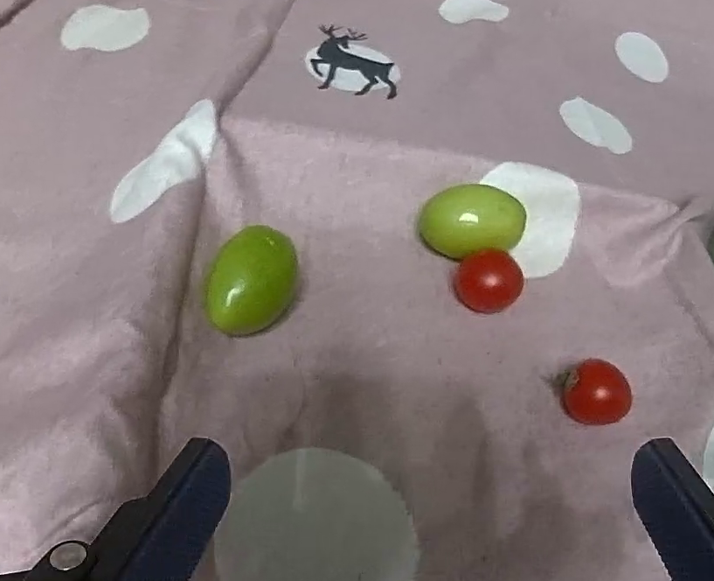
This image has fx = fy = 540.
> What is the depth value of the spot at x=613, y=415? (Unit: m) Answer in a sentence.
It's roughly 0.200 m from the lens.
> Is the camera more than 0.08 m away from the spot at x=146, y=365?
yes
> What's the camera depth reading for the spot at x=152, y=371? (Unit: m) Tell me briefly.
Maybe 0.163 m.
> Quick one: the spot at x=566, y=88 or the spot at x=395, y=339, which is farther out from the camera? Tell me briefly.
The spot at x=566, y=88, I'd say.
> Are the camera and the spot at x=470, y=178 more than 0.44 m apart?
no
